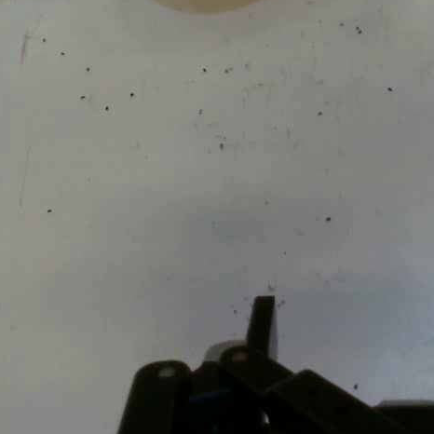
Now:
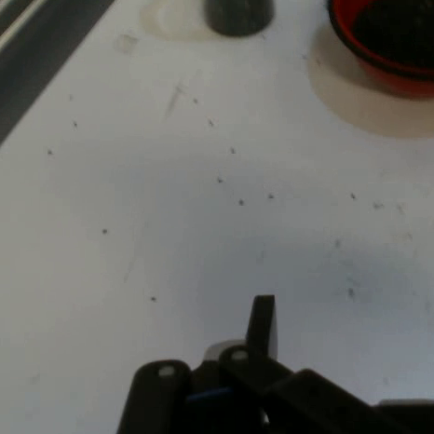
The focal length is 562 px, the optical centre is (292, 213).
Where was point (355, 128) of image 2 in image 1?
[196, 14]
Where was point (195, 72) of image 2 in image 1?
[39, 14]
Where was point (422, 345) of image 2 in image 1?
[294, 165]
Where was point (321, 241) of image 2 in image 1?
[189, 115]
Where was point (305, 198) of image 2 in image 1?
[167, 85]
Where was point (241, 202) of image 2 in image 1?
[110, 107]
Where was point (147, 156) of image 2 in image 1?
[14, 98]
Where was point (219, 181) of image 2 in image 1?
[86, 97]
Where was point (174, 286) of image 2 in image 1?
[68, 194]
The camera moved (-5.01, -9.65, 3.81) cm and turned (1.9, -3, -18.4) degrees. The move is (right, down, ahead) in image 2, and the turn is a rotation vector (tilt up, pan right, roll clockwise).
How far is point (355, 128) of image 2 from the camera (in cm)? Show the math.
Match in image 1: (196, 14)
Lens distortion: small
Corrected for the turn = (196, 14) rotated by (-1.9, 3, 18.4) degrees = (290, 20)
Shift in y = 20 − 128 = -108 px
Pixels from centre = 20 − 213 = -193 px
Depth = (focal length × move down − pixels from centre × move ahead) ÷ shift = (562 × (-9.65) − (-193) × 3.81) ÷ (-108) = (-5423.3 − (-735.33)) ÷ (-108) = -4687.97 ÷ (-108) = 43.4 cm
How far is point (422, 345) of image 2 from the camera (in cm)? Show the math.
Match in image 1: (294, 165)
Lens distortion: small
Corrected for the turn = (294, 165) rotated by (-1.9, 3, 18.4) degrees = (335, 191)
Shift in y = 191 − 345 = -154 px
Pixels from centre = 191 − 213 = -22 px
Depth = (focal length × move down − pixels from centre × move ahead) ÷ shift = (562 × (-9.65) − (-22) × 3.81) ÷ (-154) = (-5423.3 − (-83.82)) ÷ (-154) = -5339.48 ÷ (-154) = 34.7 cm
